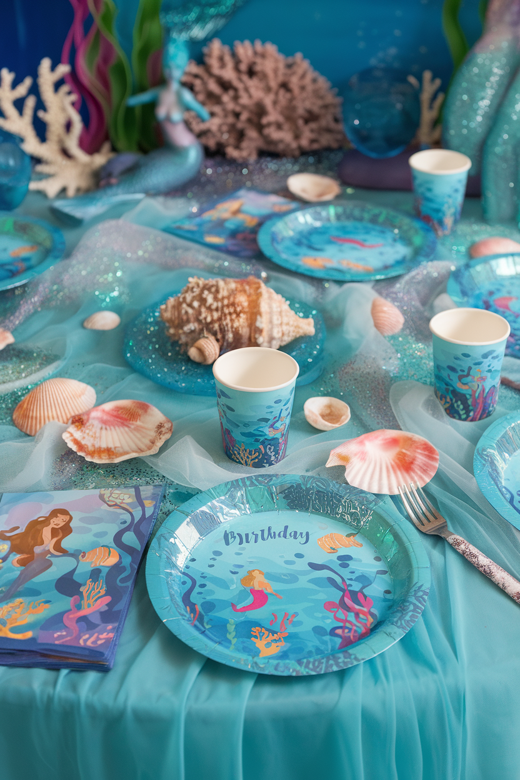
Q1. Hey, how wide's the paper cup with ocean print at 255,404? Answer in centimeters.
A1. ~6 centimeters

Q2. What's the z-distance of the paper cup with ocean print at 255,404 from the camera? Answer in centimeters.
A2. ~83 centimeters

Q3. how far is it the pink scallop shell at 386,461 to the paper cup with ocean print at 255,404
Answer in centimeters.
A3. ~13 centimeters

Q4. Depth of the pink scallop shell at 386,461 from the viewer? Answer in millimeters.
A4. ~859 millimeters

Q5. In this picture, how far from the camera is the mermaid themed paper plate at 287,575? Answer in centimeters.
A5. ~78 centimeters

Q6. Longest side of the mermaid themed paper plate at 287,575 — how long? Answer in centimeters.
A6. ~22 centimeters

